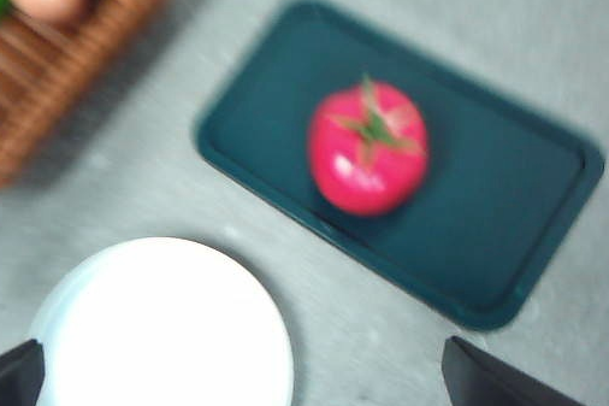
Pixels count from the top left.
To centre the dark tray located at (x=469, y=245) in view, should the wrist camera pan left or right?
right
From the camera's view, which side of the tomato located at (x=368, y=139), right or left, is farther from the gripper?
right
